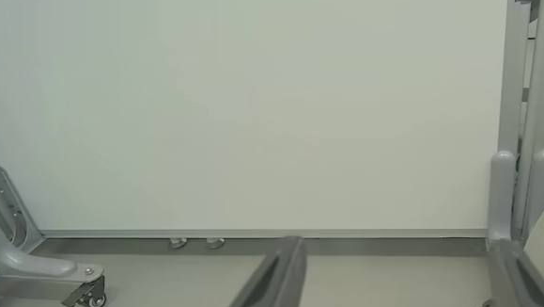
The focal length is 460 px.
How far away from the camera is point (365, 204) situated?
827 millimetres

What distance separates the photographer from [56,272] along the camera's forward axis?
3.038 ft

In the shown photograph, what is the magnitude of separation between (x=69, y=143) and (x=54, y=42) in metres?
0.185

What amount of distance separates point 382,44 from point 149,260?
67.5cm

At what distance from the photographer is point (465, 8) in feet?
2.102

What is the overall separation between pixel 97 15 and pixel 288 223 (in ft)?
1.512

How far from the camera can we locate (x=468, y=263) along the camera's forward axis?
804 mm

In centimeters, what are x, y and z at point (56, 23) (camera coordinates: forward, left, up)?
(84.6, 33.3, 20.1)

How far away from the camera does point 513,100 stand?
0.669 meters

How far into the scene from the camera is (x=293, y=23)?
2.388ft

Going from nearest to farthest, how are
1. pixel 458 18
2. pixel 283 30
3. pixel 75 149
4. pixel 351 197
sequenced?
1. pixel 458 18
2. pixel 283 30
3. pixel 351 197
4. pixel 75 149

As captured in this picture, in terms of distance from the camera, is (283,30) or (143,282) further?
(143,282)

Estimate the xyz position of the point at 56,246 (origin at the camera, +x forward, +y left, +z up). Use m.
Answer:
(1.140, 0.476, -0.214)

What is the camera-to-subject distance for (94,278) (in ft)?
2.974

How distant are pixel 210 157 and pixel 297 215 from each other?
186 mm

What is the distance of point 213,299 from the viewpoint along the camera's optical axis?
881mm

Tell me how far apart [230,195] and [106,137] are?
0.239 meters

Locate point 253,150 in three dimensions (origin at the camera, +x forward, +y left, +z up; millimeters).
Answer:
(845, 31, 3)

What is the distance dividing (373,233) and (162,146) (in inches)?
16.31

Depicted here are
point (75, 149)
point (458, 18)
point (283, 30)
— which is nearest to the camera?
point (458, 18)

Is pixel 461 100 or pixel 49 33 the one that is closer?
pixel 461 100

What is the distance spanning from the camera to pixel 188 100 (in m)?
0.838

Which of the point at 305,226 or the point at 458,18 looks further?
the point at 305,226
